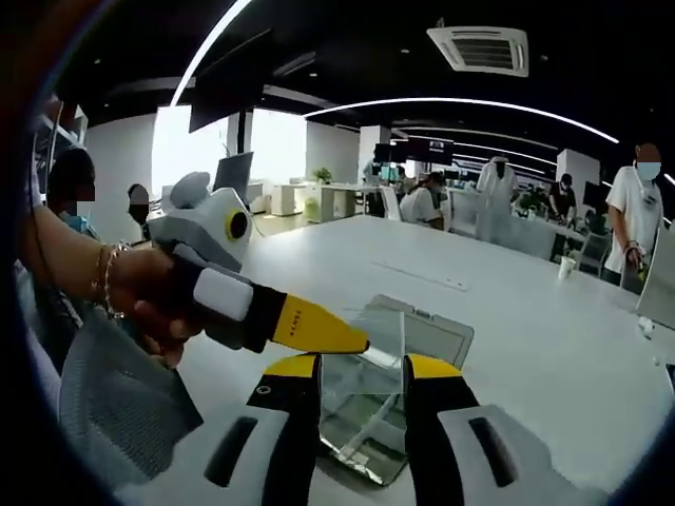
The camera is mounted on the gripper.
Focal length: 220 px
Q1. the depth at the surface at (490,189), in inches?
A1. Approx. 77 inches.

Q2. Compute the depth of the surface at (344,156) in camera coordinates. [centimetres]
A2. Approx. 608 centimetres.

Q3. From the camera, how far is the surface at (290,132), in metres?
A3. Approx. 4.69 metres.

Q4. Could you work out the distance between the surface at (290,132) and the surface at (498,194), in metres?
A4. Approx. 4.79 metres.

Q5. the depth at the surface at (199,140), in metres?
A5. Approx. 3.13 metres.

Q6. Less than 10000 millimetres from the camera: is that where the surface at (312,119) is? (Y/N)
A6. Y.

